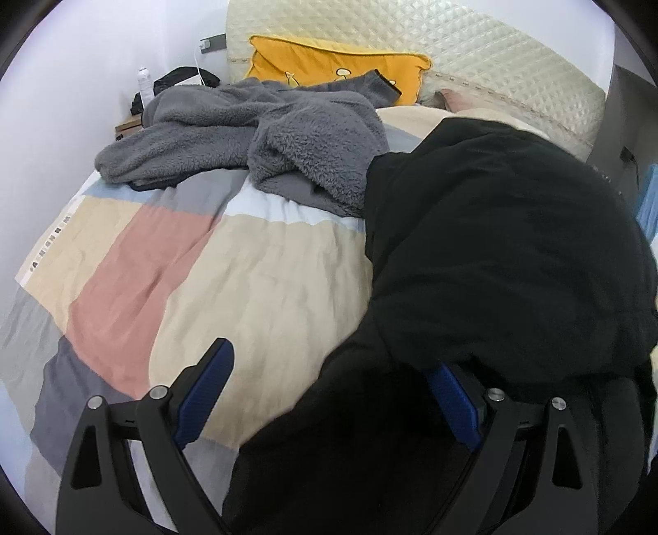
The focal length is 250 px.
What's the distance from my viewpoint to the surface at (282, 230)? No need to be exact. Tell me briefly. It's about 279 mm away.
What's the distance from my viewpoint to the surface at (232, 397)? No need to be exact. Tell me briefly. It's about 154 mm away.
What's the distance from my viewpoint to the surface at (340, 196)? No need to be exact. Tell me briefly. It's about 285 mm away.
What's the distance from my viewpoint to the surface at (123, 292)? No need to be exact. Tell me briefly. It's about 210 mm away.
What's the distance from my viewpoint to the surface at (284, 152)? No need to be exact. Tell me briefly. It's about 285 mm away.
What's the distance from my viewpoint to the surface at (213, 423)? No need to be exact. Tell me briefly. It's about 139 mm away.
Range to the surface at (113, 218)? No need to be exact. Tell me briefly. About 293 mm.
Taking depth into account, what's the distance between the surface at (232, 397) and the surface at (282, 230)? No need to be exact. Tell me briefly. ~184 mm
